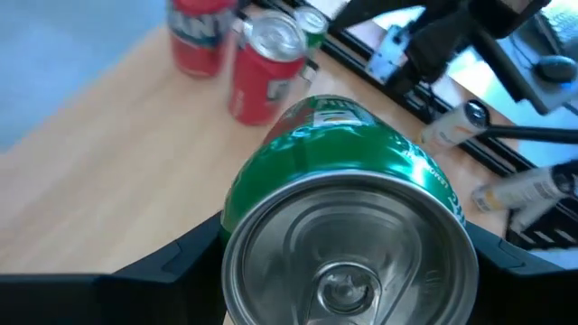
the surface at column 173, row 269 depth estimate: 0.060 metres
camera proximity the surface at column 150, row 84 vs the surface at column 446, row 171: The surface at column 150, row 84
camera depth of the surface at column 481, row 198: 0.599 metres
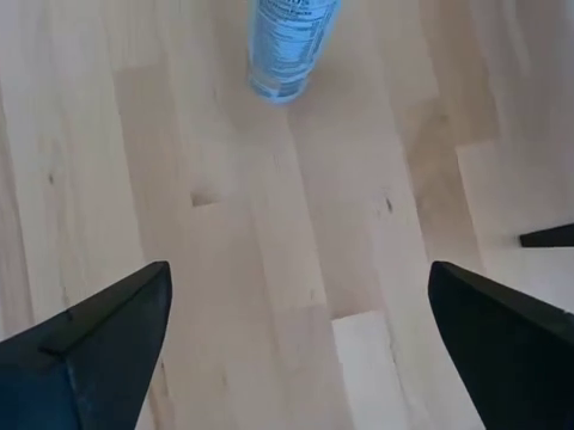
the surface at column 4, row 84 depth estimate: 0.317 metres
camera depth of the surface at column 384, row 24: 0.357 metres
